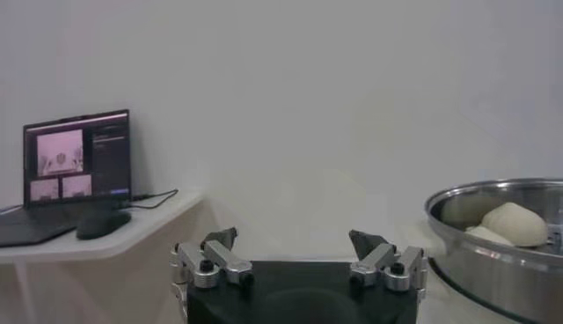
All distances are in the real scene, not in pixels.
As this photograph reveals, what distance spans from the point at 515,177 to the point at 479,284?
46.6cm

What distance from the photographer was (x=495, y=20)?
62.5cm

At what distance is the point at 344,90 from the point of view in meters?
0.699

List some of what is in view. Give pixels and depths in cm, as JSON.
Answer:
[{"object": "baozi", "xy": [515, 223], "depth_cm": 40.4}, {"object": "mouse", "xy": [101, 223], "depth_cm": 53.2}, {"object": "laptop", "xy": [76, 166], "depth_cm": 80.1}]

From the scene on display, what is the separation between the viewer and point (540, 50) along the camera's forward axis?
0.614 meters

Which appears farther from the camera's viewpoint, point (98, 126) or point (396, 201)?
point (98, 126)

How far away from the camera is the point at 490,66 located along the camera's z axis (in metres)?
0.637

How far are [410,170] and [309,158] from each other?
0.245 meters

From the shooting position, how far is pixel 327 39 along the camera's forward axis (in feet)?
2.268

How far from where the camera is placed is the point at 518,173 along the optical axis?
64.0cm

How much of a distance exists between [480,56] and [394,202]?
14.90 inches

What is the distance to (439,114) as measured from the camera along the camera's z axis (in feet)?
2.190

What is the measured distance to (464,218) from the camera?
462mm

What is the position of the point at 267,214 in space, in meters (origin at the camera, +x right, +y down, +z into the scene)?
(-0.040, 0.136, 0.774)

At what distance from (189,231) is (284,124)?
40.9cm

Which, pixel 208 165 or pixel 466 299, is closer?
pixel 466 299

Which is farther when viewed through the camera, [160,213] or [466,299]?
[160,213]

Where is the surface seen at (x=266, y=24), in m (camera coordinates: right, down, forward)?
(-0.042, -0.343, 0.713)
